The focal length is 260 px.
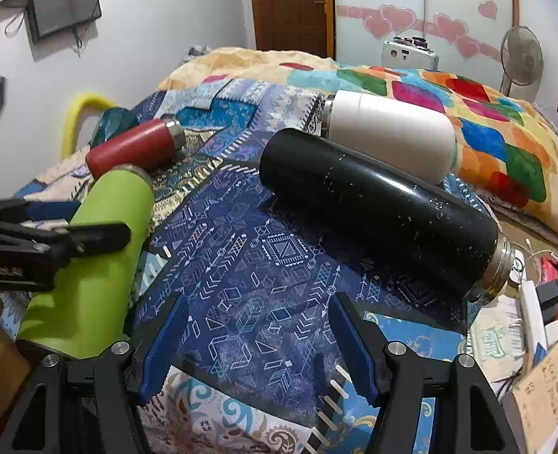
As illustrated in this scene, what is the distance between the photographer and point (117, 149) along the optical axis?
0.792 feet

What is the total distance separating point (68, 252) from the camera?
0.092 meters

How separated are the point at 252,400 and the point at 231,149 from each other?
28.8 cm

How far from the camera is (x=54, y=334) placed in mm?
79

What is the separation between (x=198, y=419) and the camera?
0.365ft

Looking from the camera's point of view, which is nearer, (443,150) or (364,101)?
(443,150)

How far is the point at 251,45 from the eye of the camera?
2349 millimetres

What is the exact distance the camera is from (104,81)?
101.4 cm

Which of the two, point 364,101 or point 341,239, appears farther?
point 364,101

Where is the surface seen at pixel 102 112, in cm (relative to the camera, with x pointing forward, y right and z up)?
(107.2, -96.5, 65.4)

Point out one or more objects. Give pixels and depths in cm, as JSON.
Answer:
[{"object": "blue bedspread", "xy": [264, 250], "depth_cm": 19.5}, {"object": "green cup", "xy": [98, 266], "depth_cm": 11.9}]

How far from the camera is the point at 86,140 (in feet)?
3.430

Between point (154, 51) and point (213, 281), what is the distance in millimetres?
1798

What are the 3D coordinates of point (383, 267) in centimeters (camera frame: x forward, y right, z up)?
(18.3, 8.0, -3.0)

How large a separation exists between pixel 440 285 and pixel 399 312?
0.152 ft

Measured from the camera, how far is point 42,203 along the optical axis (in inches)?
5.63

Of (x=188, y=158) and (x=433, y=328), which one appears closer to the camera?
(x=433, y=328)

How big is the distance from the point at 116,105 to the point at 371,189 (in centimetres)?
158.1
